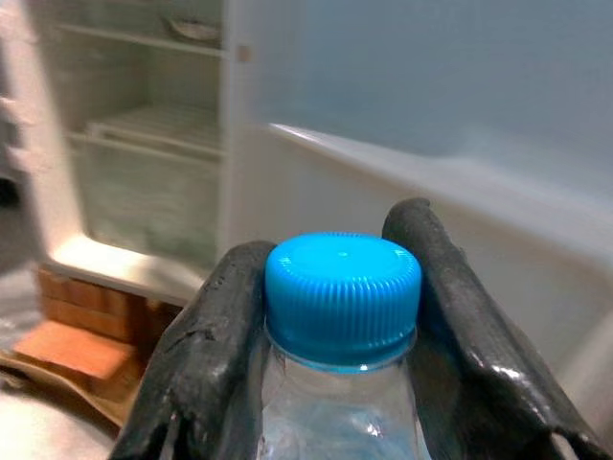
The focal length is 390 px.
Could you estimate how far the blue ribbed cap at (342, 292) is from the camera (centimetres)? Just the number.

6.5

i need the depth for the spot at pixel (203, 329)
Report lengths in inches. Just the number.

2.4

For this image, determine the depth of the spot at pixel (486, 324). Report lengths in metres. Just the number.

0.060

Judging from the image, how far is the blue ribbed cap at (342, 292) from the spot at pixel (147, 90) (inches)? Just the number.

36.4

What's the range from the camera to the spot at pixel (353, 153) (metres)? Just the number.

0.323

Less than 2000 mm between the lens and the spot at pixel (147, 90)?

Yes.

